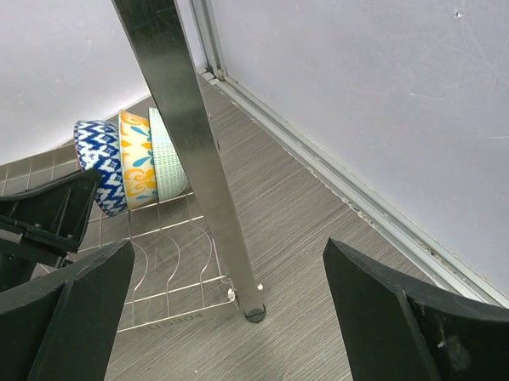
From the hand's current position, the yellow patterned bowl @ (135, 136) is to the left.
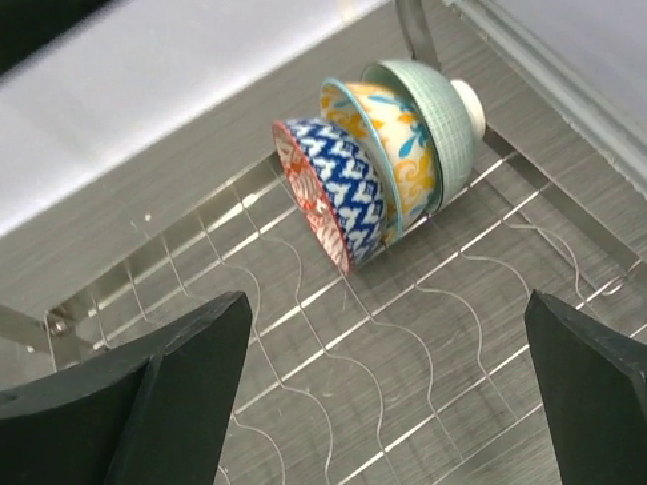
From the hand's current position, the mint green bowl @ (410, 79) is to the right.
